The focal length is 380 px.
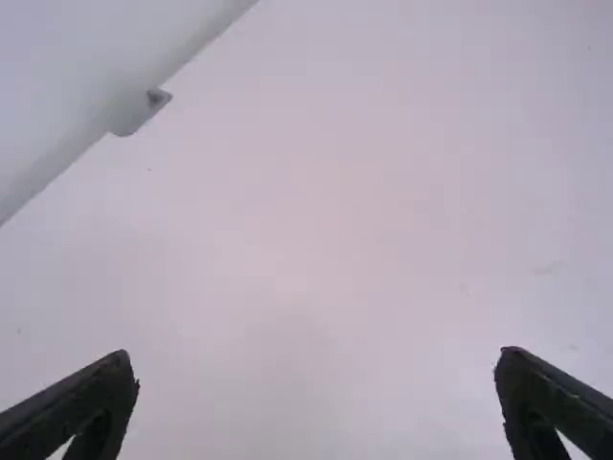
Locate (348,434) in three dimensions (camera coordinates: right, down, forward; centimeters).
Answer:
(1.5, 9.3, 17.1)

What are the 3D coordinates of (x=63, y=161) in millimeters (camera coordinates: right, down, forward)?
(-238, -68, 350)

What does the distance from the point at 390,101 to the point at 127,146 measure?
0.770ft

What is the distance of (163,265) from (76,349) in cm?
7.0

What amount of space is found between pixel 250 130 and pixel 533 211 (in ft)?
0.71

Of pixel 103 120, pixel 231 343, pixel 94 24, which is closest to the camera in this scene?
pixel 231 343

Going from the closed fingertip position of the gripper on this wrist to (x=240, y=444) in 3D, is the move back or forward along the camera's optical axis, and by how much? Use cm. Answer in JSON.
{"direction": "forward", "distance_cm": 8.3}

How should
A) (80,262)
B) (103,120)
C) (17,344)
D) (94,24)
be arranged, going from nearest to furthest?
1. (17,344)
2. (80,262)
3. (94,24)
4. (103,120)

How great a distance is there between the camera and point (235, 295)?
0.740 feet

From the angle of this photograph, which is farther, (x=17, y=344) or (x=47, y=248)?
(x=47, y=248)

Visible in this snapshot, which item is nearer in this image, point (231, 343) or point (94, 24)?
point (231, 343)

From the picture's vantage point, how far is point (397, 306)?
20.2cm

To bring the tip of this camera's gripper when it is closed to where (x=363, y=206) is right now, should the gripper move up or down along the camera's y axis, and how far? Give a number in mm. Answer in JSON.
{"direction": "up", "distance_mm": 52}

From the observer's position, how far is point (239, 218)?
0.851 ft

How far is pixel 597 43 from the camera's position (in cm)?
29.0

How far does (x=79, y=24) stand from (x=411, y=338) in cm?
37.6

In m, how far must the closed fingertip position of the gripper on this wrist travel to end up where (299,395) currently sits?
0.10

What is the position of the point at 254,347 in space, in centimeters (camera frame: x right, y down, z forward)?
(-3.3, 6.2, 20.4)

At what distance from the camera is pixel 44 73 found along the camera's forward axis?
0.32 metres

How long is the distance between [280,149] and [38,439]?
25.1 cm

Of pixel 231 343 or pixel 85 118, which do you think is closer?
pixel 231 343

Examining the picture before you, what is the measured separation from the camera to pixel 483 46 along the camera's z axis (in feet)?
1.04

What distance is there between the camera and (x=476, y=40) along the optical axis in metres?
0.32

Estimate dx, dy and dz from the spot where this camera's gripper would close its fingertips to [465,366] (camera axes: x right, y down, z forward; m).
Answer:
(0.072, 0.029, 0.083)

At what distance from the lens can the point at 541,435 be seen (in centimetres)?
8.1

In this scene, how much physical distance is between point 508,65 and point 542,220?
15.3cm

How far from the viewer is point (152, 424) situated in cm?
19.1
